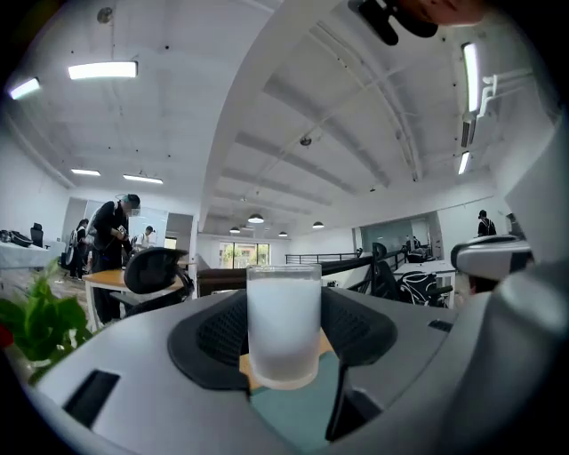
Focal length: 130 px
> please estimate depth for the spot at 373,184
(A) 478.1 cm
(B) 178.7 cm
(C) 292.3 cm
A
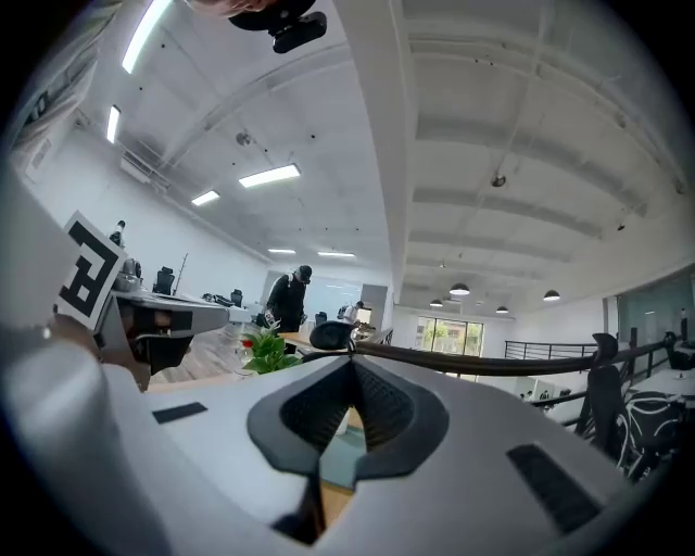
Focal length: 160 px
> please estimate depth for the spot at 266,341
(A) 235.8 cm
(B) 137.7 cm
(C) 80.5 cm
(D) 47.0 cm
D
